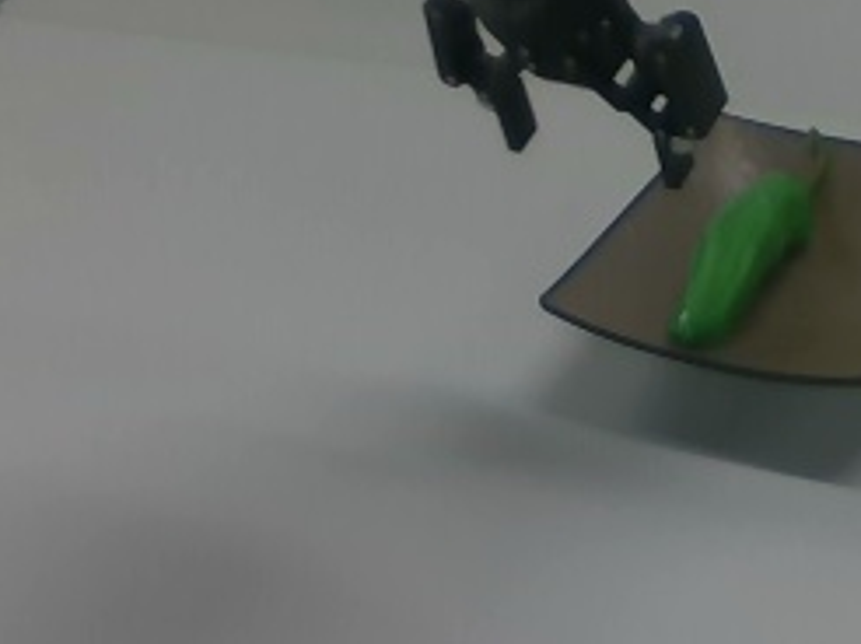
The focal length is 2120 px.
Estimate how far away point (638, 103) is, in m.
1.010
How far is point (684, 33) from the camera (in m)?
0.981
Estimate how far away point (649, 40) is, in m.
0.984
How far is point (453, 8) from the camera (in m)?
1.032
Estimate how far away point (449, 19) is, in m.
1.032
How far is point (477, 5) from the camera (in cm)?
97.5
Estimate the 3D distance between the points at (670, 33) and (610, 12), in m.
0.029
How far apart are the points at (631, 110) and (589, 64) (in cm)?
3.0
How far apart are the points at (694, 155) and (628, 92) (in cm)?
5.8
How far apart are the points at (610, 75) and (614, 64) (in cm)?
1.0
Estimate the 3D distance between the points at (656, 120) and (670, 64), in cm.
4.4
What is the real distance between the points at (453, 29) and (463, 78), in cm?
3.8
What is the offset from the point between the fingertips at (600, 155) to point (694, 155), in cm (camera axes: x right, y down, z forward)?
4.8, 0.1, -3.2
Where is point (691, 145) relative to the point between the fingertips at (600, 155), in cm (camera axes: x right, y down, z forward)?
4.6, -0.4, -4.0
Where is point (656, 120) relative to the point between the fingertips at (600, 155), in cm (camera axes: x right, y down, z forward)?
2.9, -1.5, -6.5
